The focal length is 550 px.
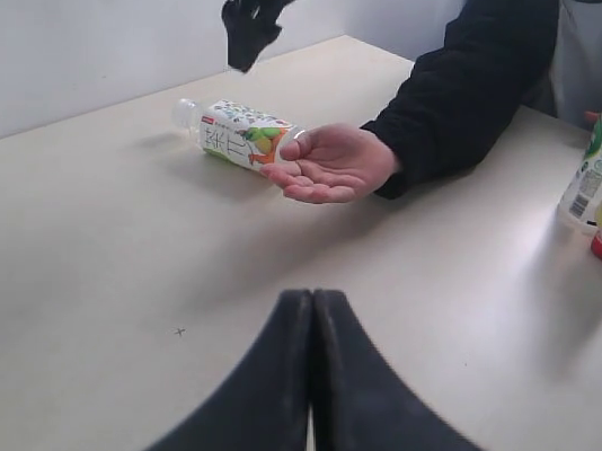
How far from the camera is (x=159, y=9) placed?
761 mm

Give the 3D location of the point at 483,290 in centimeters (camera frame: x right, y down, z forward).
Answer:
(18.0, 6.4, 55.4)

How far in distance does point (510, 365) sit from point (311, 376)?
43.1 cm

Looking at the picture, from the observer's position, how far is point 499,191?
69.8 centimetres

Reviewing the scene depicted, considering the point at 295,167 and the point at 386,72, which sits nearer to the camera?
the point at 295,167

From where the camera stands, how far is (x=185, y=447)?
0.066 metres

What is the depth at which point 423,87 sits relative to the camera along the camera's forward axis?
27.48 inches

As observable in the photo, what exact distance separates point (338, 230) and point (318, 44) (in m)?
0.566

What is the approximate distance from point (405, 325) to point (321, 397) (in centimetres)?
42.8

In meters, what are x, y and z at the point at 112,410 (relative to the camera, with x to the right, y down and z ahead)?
(-0.138, 0.134, 0.423)

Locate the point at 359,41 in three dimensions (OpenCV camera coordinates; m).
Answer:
(0.117, -0.372, 1.096)

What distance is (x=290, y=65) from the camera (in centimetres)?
95.2

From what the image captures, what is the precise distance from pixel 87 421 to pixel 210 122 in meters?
0.364

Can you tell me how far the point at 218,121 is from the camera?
2.159ft

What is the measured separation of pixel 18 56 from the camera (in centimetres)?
65.4

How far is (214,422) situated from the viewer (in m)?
0.072

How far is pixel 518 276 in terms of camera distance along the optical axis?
1.885ft

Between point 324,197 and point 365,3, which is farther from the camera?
point 365,3

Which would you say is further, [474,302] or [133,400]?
[474,302]

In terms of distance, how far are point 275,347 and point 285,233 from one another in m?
0.503

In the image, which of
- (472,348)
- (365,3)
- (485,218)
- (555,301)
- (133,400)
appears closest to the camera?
(133,400)

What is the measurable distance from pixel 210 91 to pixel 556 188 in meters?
0.513

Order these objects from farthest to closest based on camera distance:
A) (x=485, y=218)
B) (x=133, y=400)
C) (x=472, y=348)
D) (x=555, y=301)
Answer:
(x=485, y=218), (x=555, y=301), (x=472, y=348), (x=133, y=400)
